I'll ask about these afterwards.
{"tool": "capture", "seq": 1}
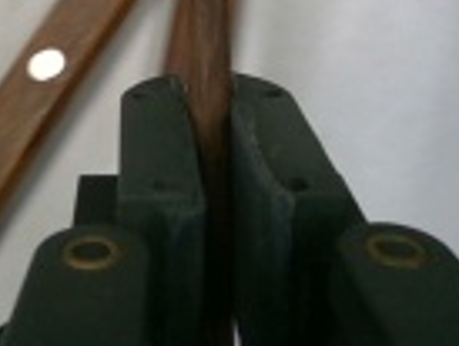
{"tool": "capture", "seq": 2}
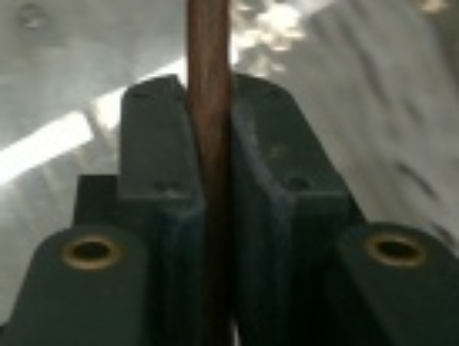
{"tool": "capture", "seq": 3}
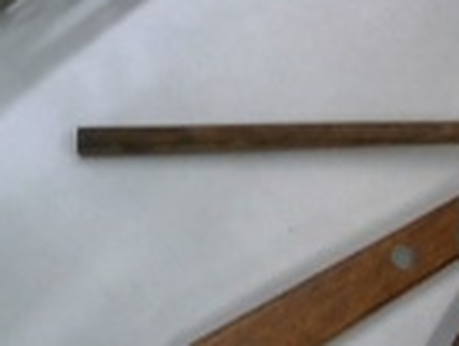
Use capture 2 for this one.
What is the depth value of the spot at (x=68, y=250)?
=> 2.8 inches.
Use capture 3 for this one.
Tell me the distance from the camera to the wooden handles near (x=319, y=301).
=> 7.4 inches.
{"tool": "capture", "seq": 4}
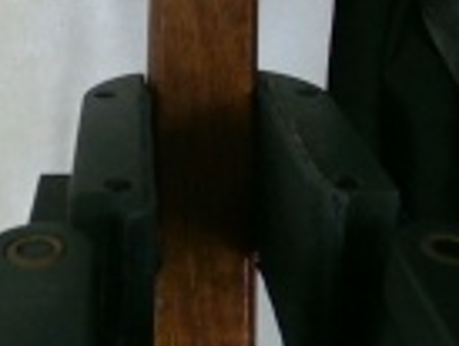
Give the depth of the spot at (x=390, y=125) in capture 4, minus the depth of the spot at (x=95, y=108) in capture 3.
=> 1.5 inches.
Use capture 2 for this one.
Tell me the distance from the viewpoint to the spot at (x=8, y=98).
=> 8.1 inches.
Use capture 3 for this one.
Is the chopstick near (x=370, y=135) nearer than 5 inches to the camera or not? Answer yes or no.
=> No.
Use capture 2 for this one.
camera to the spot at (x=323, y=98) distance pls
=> 8.8 inches.
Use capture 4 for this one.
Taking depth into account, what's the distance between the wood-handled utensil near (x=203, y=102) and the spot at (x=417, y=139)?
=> 6.6 inches.
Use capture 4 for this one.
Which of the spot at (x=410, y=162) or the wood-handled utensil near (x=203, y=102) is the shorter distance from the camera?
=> The wood-handled utensil near (x=203, y=102).
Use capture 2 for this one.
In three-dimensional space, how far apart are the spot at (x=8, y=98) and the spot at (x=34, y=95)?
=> 0.3 inches.
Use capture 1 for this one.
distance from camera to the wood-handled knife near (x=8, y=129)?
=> 5.6 inches.
